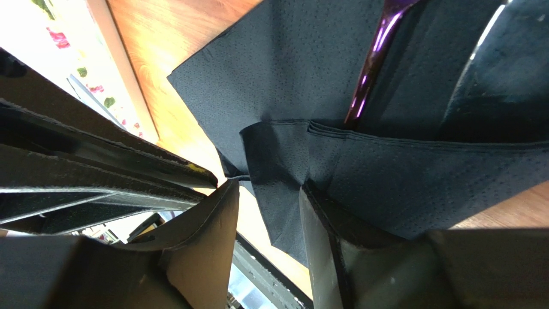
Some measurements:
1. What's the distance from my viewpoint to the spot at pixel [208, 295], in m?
0.08
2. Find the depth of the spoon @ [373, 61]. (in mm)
79
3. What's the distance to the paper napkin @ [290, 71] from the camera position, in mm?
108
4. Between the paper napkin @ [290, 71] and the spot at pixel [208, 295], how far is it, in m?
0.08
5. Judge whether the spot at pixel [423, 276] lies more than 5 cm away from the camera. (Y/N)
N.
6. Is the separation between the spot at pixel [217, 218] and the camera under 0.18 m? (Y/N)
Y.
